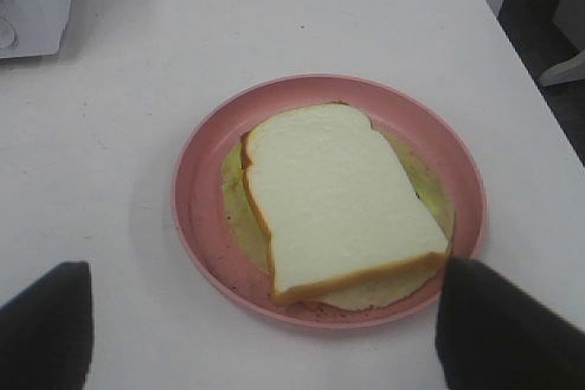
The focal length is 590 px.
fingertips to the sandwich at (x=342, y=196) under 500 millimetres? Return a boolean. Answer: True
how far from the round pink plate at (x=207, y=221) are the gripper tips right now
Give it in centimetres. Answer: About 29.3 centimetres from the round pink plate at (x=207, y=221).
